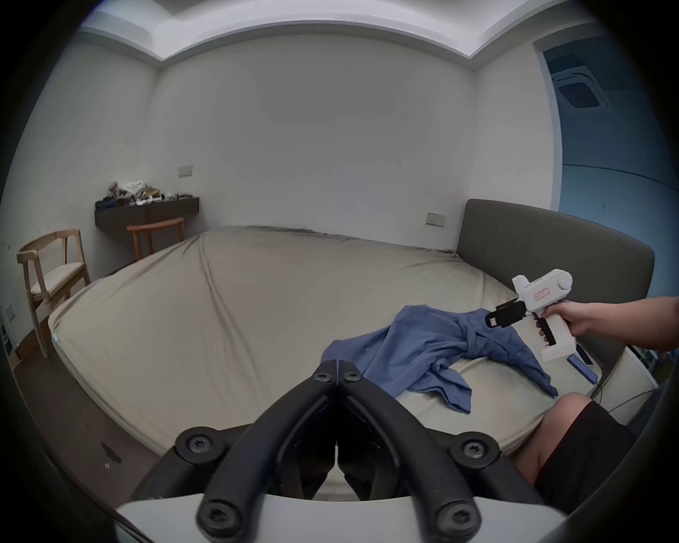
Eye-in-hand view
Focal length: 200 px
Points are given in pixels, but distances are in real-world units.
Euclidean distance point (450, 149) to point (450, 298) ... 4.4 feet
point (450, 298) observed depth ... 2.3 feet
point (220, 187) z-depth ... 4.5 feet
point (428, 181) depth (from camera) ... 4.6 feet
